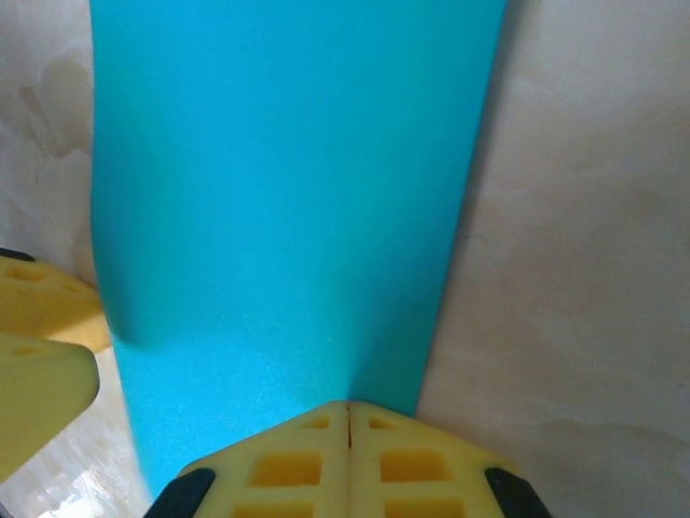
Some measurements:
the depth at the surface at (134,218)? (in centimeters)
11.4
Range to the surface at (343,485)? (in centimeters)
6.0
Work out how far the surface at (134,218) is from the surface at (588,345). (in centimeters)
10.9
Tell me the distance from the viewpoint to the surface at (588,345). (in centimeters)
6.4
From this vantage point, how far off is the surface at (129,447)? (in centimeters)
16.0
